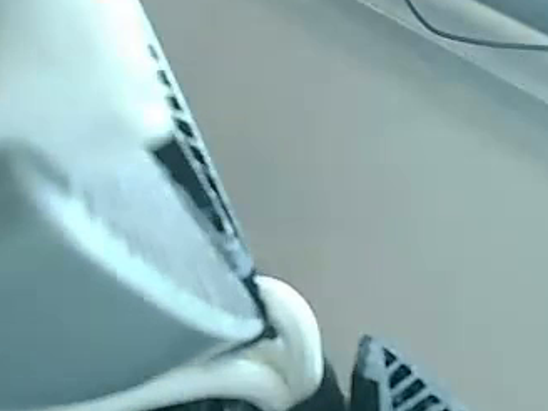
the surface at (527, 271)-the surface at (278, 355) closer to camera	the surface at (278, 355)
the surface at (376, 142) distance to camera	0.46 metres
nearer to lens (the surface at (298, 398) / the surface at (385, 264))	the surface at (298, 398)
